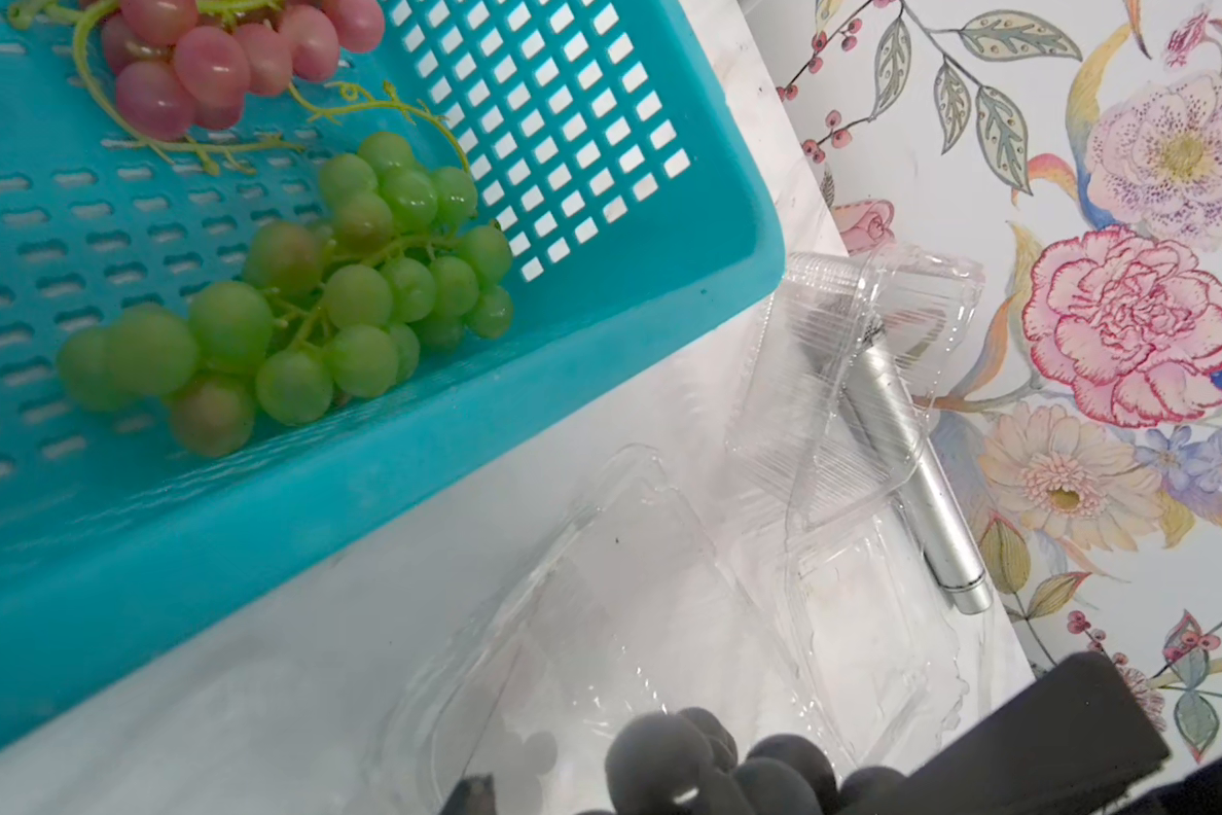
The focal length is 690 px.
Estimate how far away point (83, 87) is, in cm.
19.1
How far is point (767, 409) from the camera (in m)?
0.406
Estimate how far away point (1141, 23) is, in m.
0.502
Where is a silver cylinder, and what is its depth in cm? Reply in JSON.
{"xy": [914, 489], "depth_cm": 48.0}
